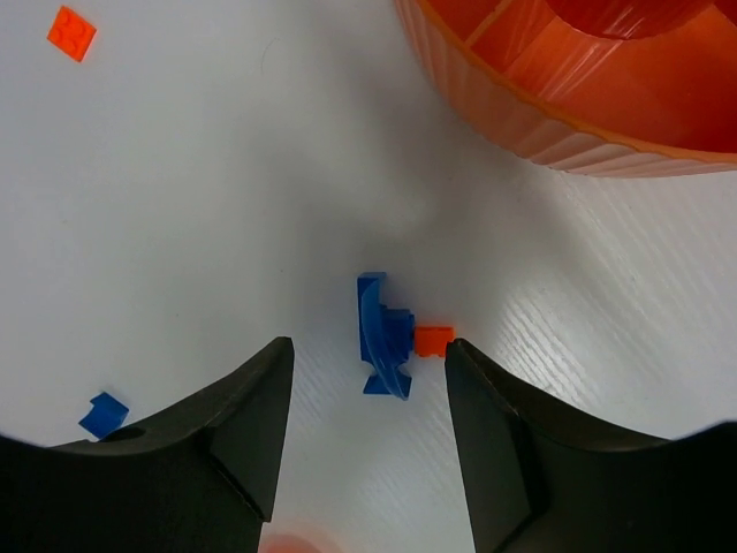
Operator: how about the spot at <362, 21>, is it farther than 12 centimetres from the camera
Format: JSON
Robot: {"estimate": true}
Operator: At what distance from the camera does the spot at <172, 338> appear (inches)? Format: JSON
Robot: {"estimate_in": 8.2}
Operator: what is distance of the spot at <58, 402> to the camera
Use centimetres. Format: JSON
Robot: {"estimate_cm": 22.6}
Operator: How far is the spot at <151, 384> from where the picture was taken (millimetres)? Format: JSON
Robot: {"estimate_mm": 215}
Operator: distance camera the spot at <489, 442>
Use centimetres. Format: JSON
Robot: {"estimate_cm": 9.5}
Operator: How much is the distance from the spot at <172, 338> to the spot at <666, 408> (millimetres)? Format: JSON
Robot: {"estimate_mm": 215}
